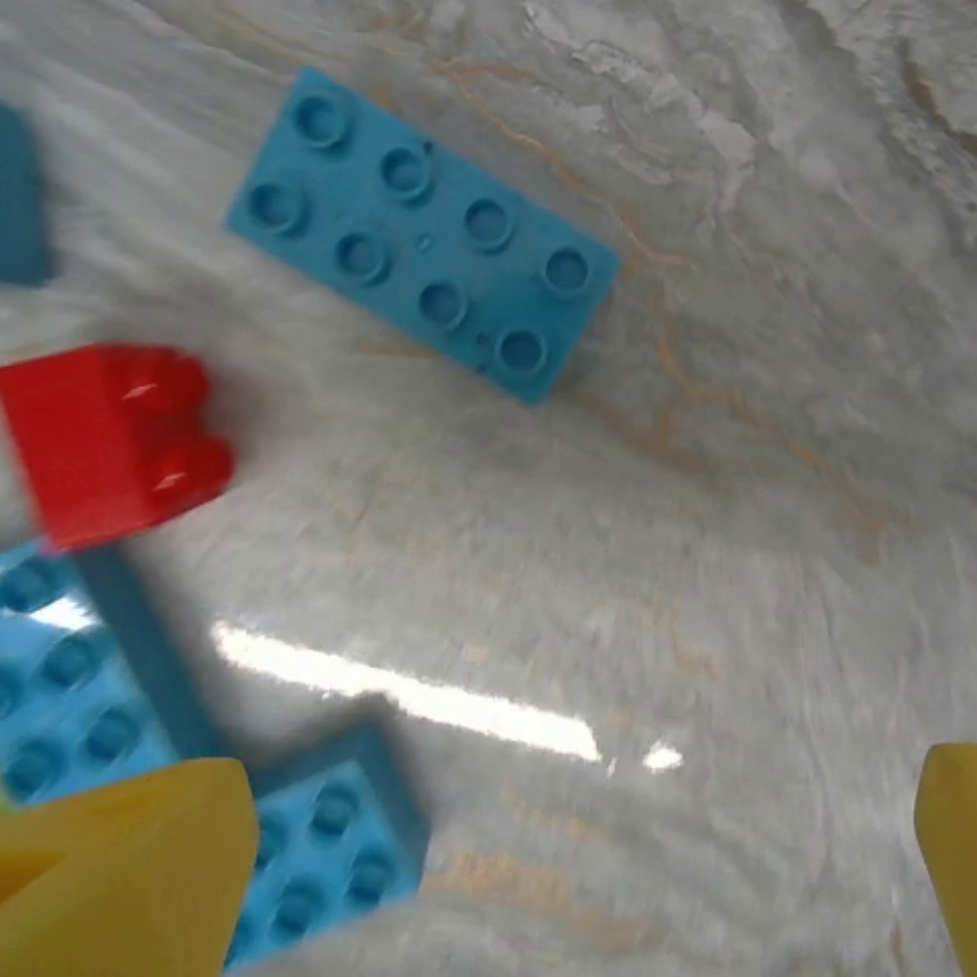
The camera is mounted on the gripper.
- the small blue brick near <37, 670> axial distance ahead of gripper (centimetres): 4.8
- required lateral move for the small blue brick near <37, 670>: left
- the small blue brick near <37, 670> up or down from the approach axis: down
